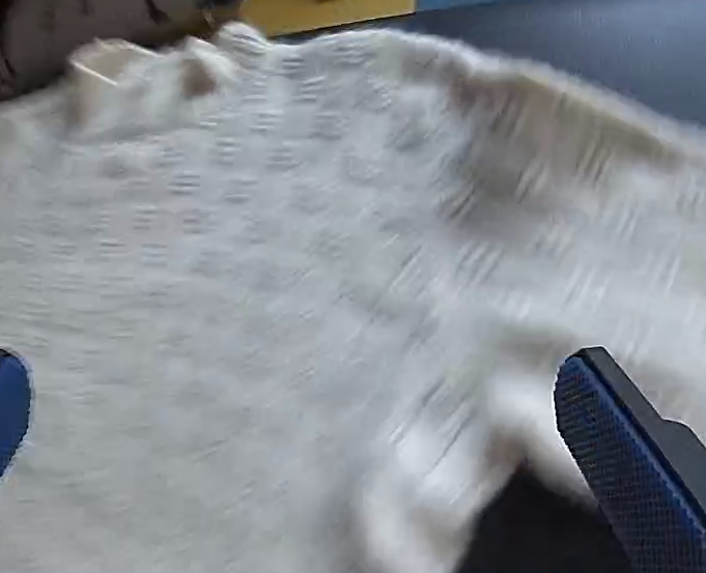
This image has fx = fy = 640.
How much farther off is the point at (473, 40) than the point at (130, 562)? Tell me briefly.
=> 2.9 inches.
Is the point at (43, 242) at a shallower depth than the point at (633, 302)?
=> no
Where along the depth axis is the point at (289, 8), counting from the camera? Tell me briefly.
=> Looks like 27.9 inches.
How far would I have to move to get from the point at (43, 242) to the point at (130, 562) in a straight line? Tell me briefly.
=> I'd say 7.9 inches.
